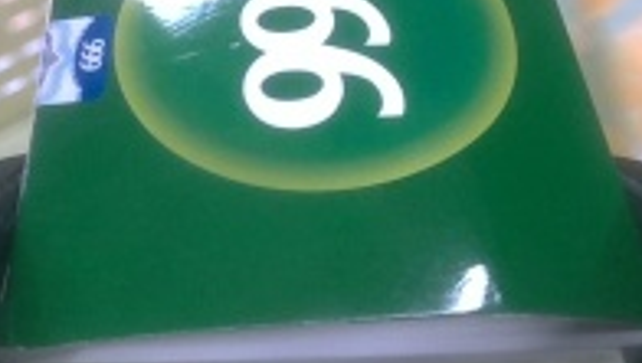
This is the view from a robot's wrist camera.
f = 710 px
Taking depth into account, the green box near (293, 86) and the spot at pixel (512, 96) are 2.5cm apart.
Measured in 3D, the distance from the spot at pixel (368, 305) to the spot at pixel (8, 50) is 24.8cm.
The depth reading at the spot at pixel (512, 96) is 8.4cm.
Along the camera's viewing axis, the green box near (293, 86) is 8.2cm out.
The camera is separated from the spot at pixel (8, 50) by 27.2cm.
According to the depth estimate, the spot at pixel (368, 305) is 7.0cm from the camera.
